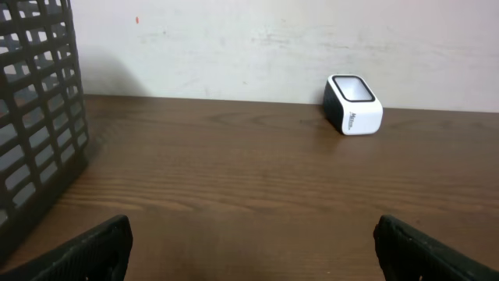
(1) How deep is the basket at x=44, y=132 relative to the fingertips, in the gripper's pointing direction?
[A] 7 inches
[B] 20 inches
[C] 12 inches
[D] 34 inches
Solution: A
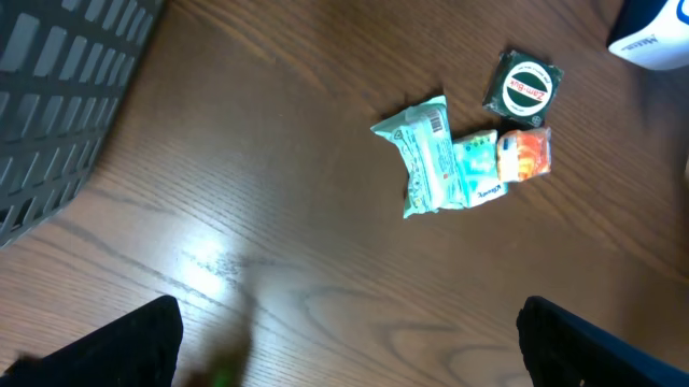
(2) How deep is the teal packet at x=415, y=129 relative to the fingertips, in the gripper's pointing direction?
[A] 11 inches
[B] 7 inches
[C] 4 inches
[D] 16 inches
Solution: A
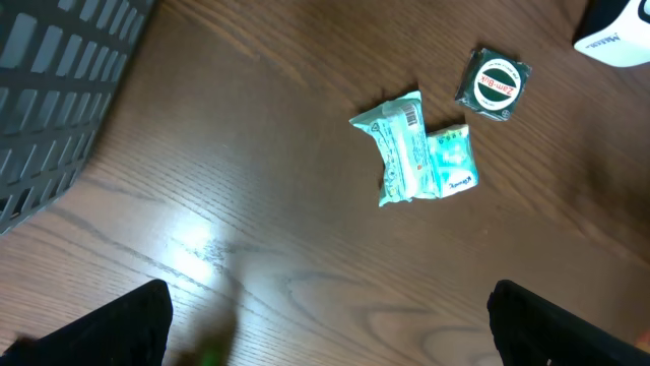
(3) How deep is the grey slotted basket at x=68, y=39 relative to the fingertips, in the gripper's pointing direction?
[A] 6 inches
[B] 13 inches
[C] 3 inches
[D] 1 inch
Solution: A
